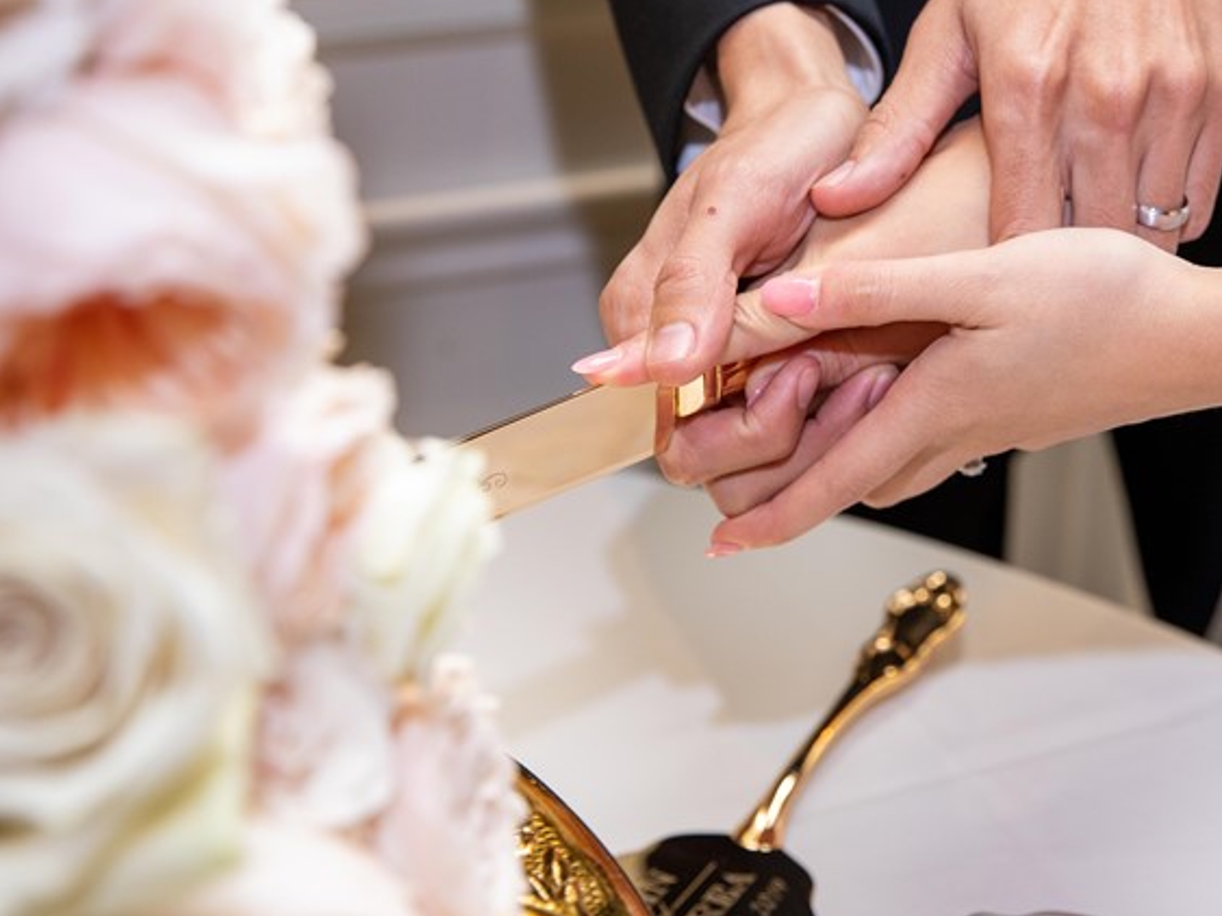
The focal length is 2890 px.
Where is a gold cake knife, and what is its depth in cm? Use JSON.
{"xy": [589, 435], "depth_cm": 91.7}
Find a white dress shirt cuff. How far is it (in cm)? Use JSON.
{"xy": [715, 94], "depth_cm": 112.0}
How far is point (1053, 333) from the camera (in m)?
0.93
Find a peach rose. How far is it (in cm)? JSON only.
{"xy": [103, 263], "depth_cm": 53.6}
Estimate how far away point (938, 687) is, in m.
1.02
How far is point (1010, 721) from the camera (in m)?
1.01
